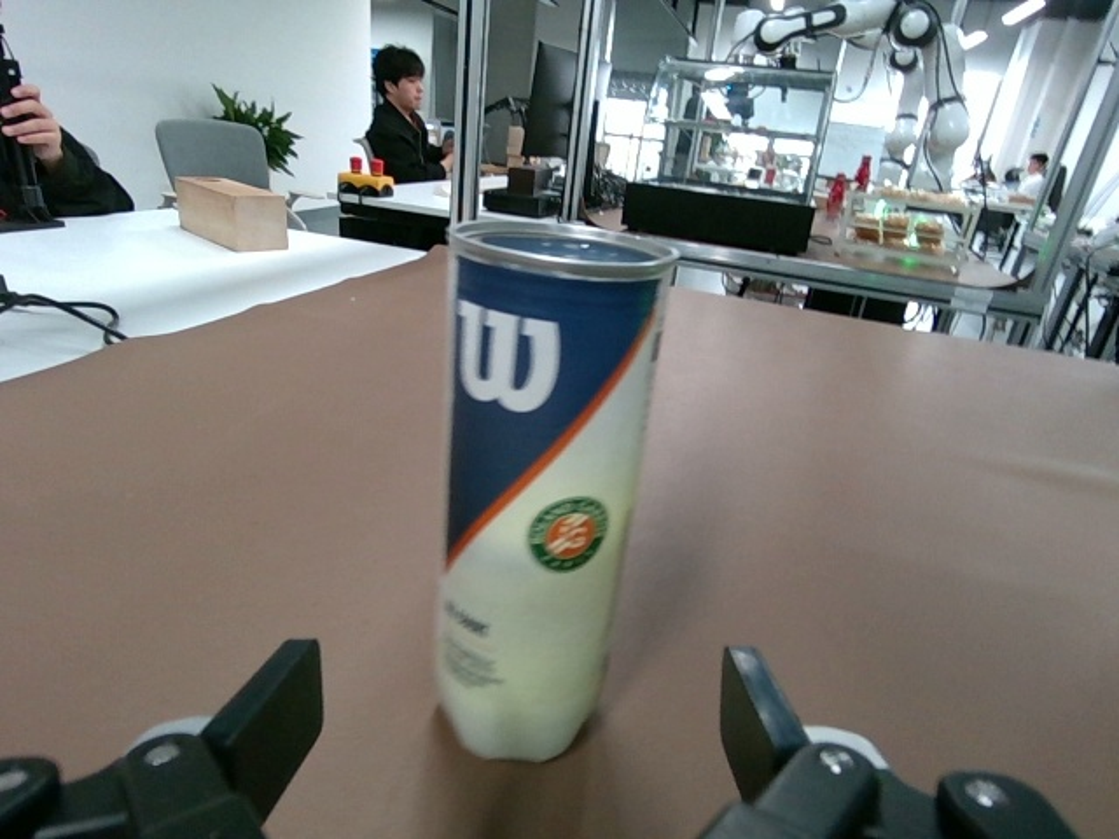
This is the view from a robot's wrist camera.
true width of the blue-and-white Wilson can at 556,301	6.5 cm.
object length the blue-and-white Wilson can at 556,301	21.2 cm.
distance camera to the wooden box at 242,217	114.0 cm.
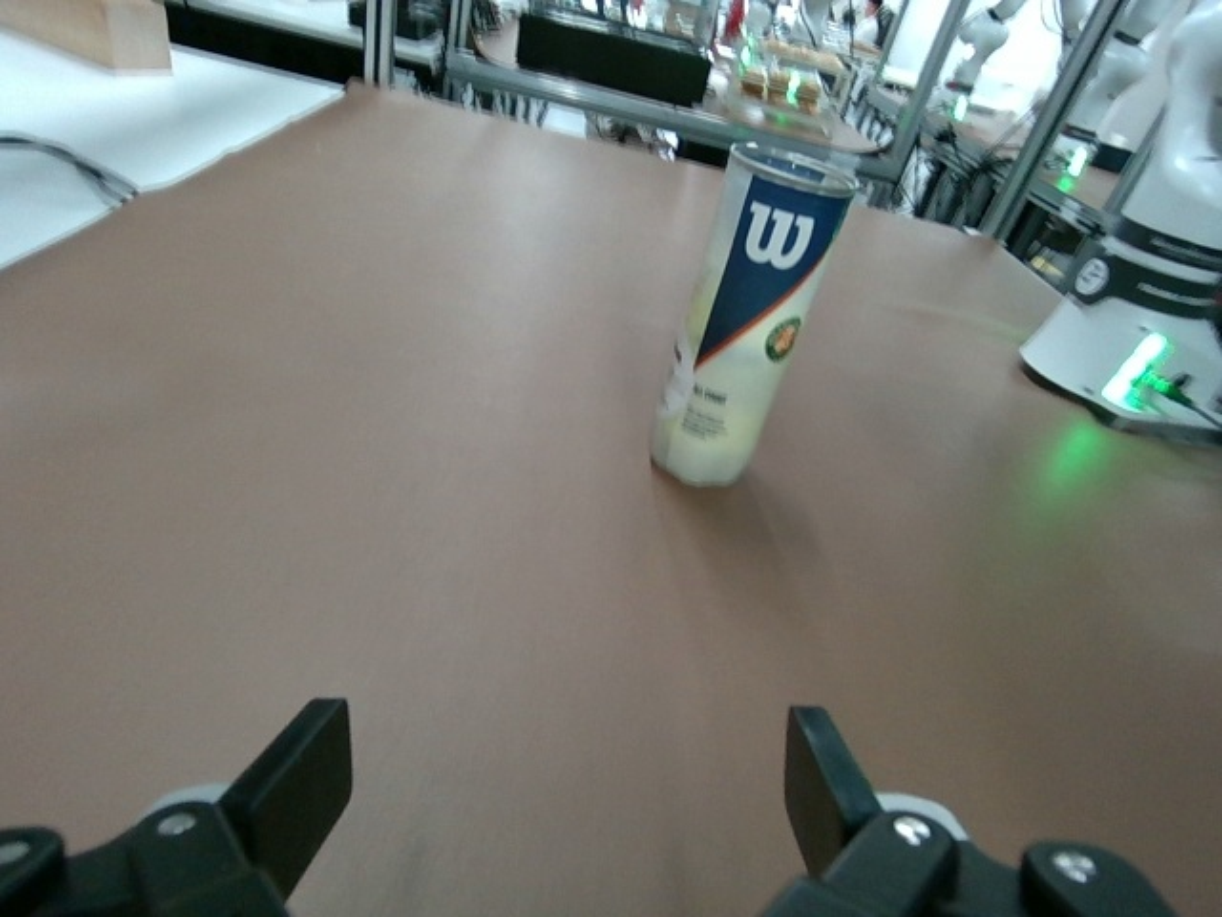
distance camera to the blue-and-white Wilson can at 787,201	40.0 cm.
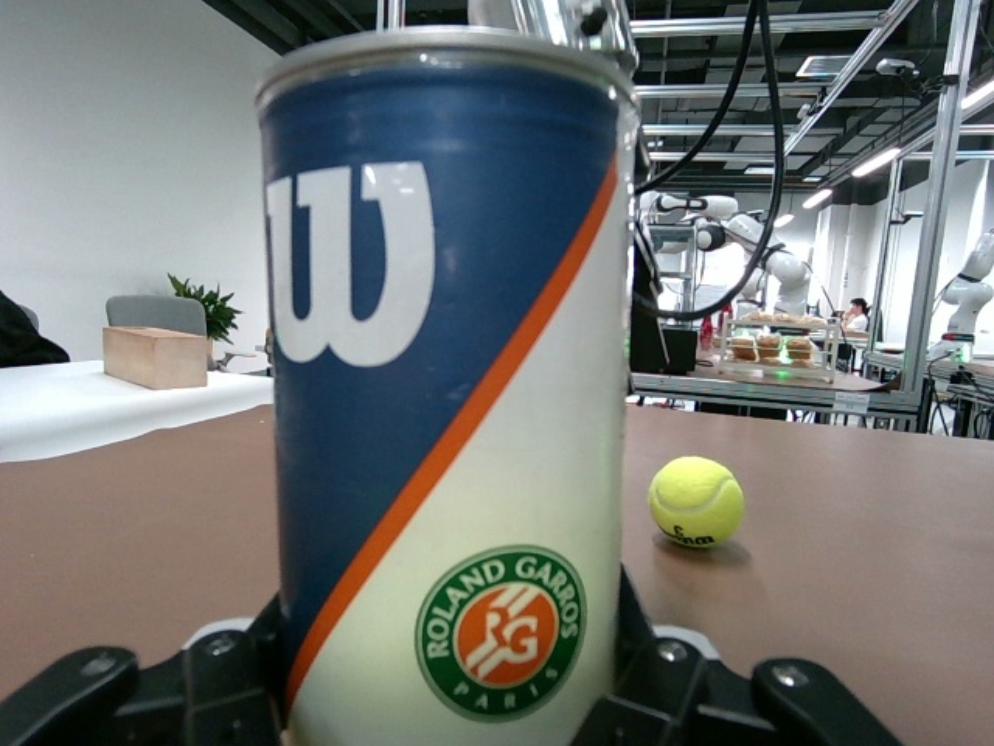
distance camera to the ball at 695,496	43.2 cm.
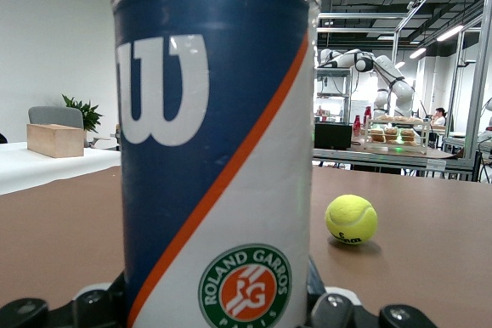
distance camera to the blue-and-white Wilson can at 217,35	8.4 cm.
